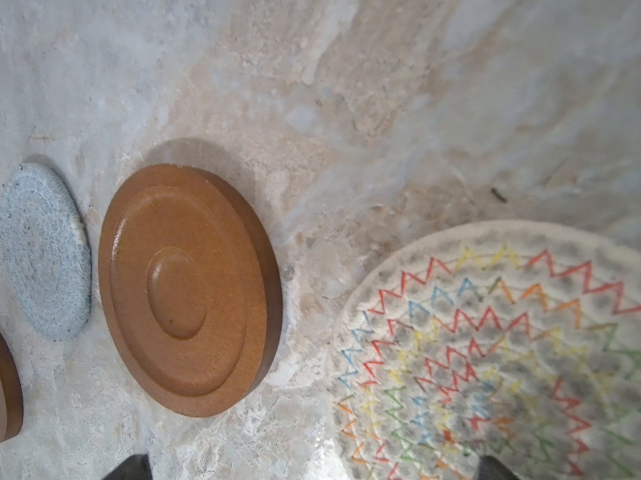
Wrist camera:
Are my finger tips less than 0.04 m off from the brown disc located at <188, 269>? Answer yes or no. no
